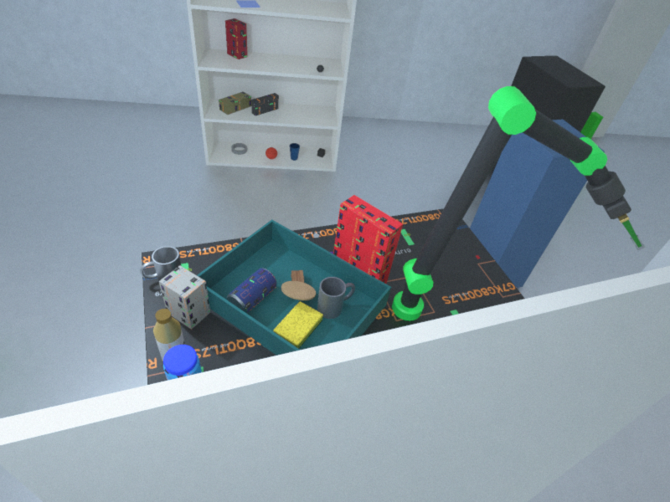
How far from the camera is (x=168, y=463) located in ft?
1.321

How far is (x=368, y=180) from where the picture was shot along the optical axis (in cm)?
280.6

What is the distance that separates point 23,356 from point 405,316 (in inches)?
60.26

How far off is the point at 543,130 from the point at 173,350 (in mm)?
831

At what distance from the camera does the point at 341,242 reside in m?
1.184

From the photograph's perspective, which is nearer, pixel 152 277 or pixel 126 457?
pixel 126 457

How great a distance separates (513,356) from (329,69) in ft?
7.479

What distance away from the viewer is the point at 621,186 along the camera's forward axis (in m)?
1.014

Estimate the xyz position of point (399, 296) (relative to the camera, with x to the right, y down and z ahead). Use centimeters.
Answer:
(16.9, 12.1, 117.3)

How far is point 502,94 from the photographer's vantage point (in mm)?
788

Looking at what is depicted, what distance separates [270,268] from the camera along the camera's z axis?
1242 millimetres

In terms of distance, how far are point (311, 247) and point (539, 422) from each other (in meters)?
0.705

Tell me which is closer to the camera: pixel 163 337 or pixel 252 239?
pixel 163 337

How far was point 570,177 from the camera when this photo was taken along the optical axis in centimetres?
175.7

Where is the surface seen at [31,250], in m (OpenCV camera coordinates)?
(-1.444, -0.002, 2.112)

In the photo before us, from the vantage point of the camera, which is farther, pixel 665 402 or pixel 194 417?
pixel 665 402

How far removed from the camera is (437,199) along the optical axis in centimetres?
273.5
